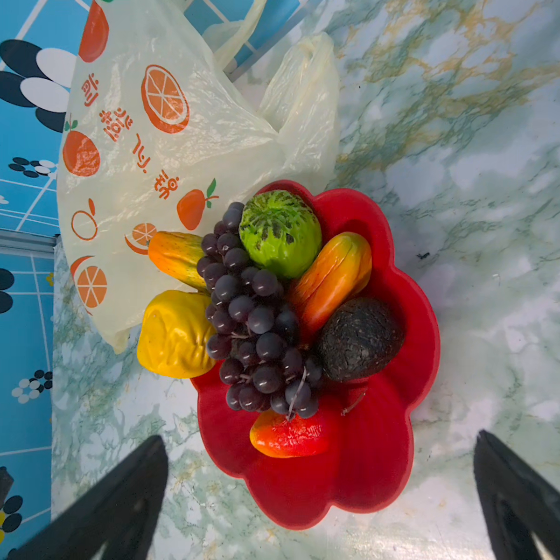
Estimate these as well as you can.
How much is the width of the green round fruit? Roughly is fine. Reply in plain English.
It measures about 67 millimetres.
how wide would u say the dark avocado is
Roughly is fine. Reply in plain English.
Roughly 60 millimetres.
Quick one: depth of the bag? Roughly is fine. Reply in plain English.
About 334 millimetres from the camera.
